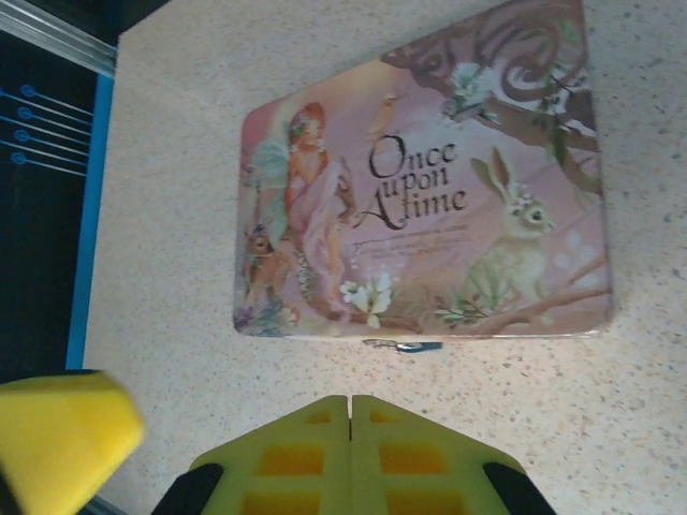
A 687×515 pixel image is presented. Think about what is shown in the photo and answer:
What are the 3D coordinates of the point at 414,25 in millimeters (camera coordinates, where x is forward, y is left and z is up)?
(357, -60, 203)

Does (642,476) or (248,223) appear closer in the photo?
(642,476)

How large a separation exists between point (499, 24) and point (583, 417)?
23.3 cm

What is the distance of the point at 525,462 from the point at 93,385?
25.3 centimetres

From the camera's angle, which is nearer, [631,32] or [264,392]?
[631,32]

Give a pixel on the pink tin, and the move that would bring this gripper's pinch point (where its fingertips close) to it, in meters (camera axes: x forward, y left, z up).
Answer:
(419, 193), offset (0.147, -0.041, 0.074)

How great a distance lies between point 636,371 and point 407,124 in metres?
0.196

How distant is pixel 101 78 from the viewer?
75.0 cm

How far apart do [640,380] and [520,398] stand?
0.226 feet

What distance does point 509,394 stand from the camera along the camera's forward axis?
279mm

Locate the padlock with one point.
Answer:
(406, 346)

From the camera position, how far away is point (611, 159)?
26.0 centimetres

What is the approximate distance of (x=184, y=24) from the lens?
1.902 feet

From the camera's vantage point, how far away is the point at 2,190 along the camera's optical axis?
630mm

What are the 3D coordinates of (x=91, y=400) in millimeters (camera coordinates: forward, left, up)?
(138, 84, -46)

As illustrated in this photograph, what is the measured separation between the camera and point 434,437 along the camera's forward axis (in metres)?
0.072

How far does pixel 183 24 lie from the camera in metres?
0.582

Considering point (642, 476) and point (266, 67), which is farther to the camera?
point (266, 67)

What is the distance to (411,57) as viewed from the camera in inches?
10.00
